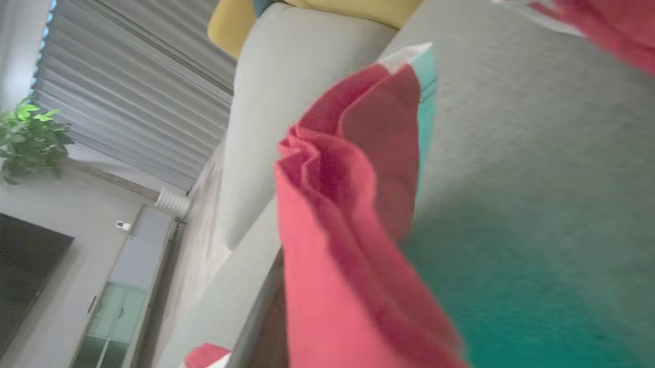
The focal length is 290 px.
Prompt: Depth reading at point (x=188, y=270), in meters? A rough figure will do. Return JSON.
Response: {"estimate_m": 2.1}

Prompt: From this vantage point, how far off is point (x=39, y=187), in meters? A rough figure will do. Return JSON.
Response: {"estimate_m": 2.6}

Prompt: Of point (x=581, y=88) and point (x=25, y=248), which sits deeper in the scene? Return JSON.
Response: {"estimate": "point (x=25, y=248)"}

